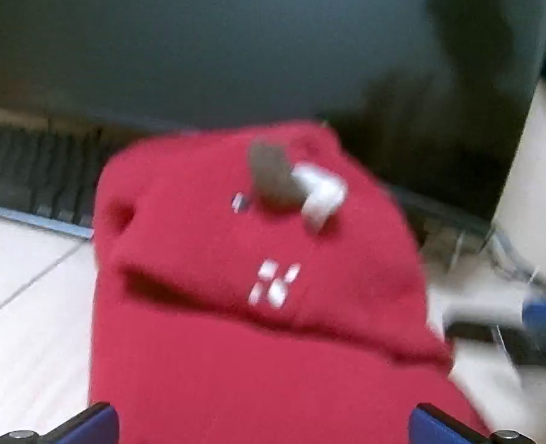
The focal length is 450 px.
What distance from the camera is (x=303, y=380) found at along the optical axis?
216 millimetres

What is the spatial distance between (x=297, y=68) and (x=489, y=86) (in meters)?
0.190

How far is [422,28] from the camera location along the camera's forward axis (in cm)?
39.8

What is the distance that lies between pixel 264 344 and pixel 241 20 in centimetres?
33.3

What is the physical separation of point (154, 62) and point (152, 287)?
0.304m

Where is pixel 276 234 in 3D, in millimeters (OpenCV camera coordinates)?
(2, 7, 258)

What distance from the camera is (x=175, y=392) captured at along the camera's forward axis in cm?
19.9

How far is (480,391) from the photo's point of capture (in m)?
0.351

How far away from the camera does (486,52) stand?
15.40 inches

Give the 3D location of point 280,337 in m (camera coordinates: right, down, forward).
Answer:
(0.004, 0.062, 0.238)

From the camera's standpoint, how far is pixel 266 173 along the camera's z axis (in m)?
0.253

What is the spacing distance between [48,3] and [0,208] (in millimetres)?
257

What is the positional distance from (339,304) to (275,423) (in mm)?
81

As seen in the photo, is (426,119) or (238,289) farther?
(426,119)

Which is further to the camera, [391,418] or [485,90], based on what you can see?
[485,90]

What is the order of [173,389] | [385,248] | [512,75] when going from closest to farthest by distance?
1. [173,389]
2. [385,248]
3. [512,75]

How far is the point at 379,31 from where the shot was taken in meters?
0.406

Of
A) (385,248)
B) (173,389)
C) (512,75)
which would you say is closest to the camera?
(173,389)

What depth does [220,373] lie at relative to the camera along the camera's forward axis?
0.690ft

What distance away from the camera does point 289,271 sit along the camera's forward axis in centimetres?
24.9

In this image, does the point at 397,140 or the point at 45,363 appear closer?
the point at 45,363

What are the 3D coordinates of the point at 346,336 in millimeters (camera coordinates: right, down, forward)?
(42, 64, 248)

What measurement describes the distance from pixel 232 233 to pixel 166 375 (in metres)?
0.086
